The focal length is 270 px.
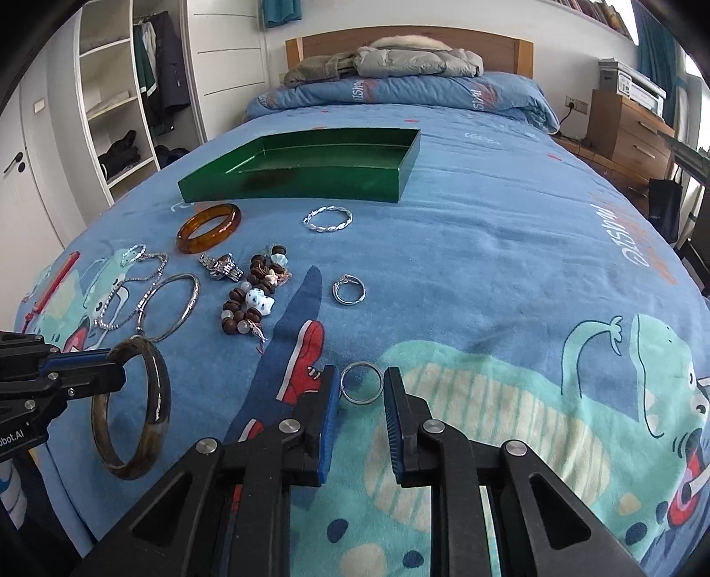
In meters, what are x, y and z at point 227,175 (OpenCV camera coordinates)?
(-0.154, -0.146, 0.263)

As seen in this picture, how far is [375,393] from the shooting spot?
0.124 m

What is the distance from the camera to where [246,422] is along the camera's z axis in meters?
0.116

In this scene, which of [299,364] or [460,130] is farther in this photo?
[460,130]

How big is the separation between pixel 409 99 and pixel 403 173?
41.85 inches

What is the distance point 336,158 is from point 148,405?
0.374 m

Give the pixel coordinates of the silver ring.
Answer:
[362,383]

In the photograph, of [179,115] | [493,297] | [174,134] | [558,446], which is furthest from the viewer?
[174,134]

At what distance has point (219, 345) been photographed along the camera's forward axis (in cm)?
14.5

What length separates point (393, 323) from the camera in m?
0.148

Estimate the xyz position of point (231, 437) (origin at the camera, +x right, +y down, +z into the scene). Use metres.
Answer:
(-0.063, 0.066, 0.110)

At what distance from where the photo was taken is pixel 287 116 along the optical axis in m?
0.886

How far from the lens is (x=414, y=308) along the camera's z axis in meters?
0.154

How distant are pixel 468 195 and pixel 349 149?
0.228 metres

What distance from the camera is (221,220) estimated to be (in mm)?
256

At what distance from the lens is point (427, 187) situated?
10.52 inches

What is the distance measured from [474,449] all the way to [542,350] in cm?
9.0

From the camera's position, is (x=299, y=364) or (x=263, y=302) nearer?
(x=299, y=364)
